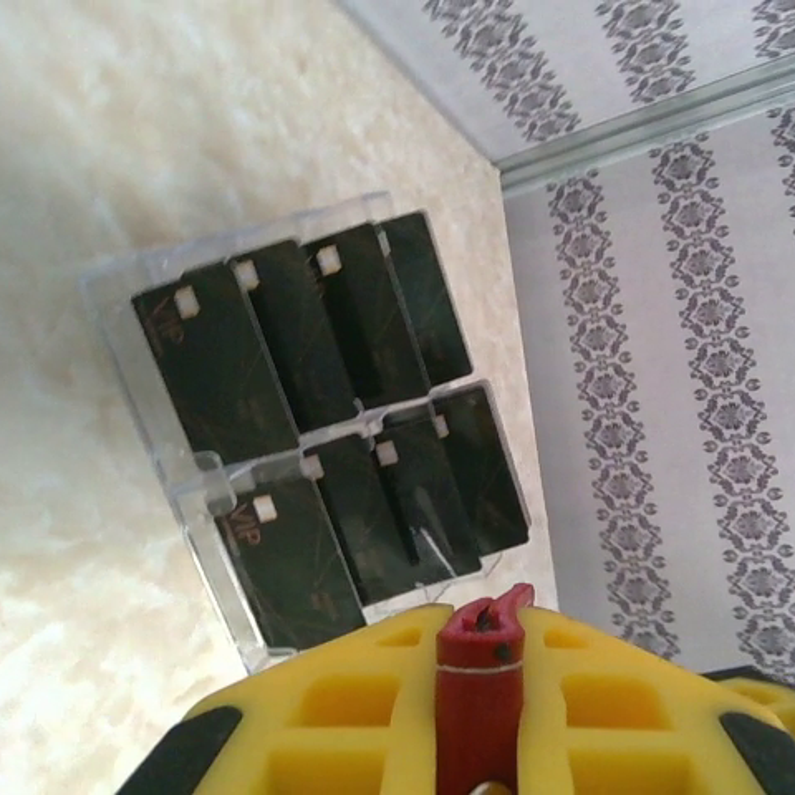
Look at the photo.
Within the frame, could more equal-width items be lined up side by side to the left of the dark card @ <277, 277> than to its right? no
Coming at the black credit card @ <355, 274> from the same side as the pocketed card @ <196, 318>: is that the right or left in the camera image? left
